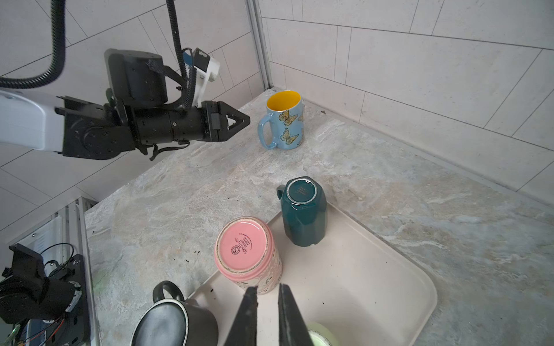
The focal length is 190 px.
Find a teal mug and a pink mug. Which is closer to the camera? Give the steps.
Teal mug: pixel (301, 195), depth ~ 29.9 cm
Pink mug: pixel (249, 263), depth ~ 25.4 cm
Depths: 25.4 < 29.9
Closer: pink mug
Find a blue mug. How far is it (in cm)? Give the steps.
Location: (283, 117)
Opposite edges: (260, 120), (303, 120)
Apparent span = 303 - 260 = 43 px
True span ~ 10.6 cm
Depth = focal length * true span / apparent span = 190 * 10.6 / 43 = 46.8 cm
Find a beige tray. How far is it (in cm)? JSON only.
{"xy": [360, 290], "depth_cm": 30.9}
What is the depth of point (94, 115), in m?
0.258
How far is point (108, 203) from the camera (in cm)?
55.8
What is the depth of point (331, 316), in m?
0.298
